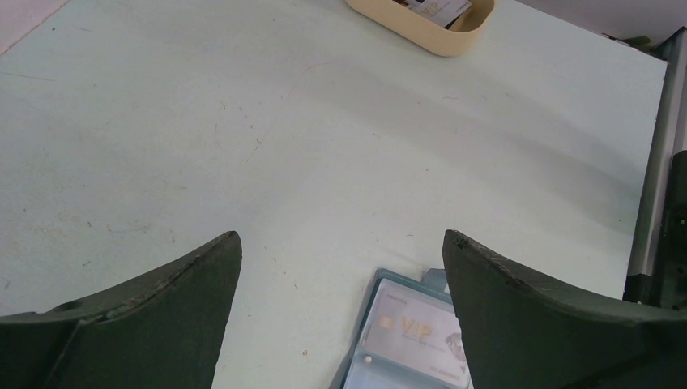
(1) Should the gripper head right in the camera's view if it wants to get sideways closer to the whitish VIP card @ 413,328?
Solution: yes
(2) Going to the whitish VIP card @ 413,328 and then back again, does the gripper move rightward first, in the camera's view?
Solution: yes
